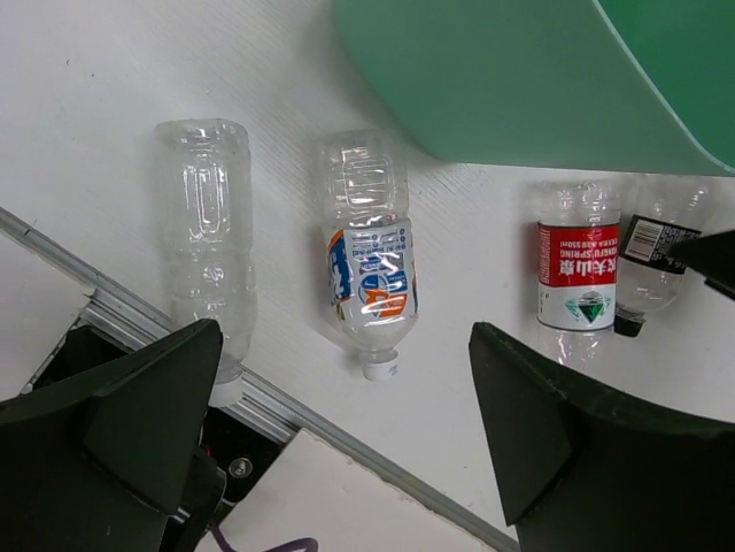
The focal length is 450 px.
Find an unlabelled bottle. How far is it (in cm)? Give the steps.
Pixel: (213, 253)
Opposite edges: (164, 265), (253, 260)
Span in the image = √((253 − 164)² + (265 − 260)²) = 89 px
Real span ≈ 7.2 cm
Depth = focal length × real span / span in the image = 450 × 7.2 / 89 = 36.4 cm
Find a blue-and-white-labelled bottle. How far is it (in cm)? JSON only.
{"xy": [370, 270], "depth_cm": 32.8}
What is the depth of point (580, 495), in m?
0.075
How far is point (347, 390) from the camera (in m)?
0.413
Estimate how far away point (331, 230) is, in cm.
33.4
